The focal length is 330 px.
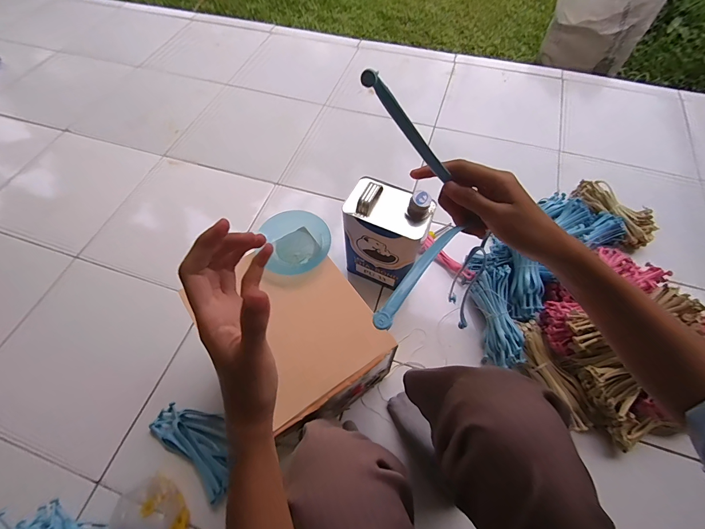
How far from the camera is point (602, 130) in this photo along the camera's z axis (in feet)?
4.088

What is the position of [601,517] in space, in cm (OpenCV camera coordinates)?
(24.3, 24.7, 32.7)

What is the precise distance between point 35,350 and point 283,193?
2.252ft

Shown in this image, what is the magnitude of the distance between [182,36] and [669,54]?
2.090m

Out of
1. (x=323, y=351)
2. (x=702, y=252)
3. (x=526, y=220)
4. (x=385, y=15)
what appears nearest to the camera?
(x=526, y=220)

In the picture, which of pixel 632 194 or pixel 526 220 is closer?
pixel 526 220

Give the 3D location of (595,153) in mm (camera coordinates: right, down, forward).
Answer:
(950, -432, 1306)

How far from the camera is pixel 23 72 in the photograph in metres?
1.309

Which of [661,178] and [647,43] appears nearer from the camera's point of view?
[661,178]

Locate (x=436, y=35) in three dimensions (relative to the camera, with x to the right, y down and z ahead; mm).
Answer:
(446, -1216, 1780)

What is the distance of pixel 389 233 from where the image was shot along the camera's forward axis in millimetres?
627

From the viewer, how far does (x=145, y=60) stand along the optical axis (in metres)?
1.310

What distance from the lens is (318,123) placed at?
1.636m

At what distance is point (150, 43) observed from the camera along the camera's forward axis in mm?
1341

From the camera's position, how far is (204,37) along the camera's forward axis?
1336 mm

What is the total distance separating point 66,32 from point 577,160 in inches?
77.48

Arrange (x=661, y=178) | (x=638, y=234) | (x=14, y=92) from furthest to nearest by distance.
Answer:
(x=14, y=92) → (x=661, y=178) → (x=638, y=234)

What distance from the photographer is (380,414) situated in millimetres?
677

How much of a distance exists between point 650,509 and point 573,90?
1.239 meters

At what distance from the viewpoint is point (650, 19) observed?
1229mm

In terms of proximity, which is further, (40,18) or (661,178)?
(40,18)

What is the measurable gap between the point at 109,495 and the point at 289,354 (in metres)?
0.453

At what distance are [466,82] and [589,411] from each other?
3.664 ft
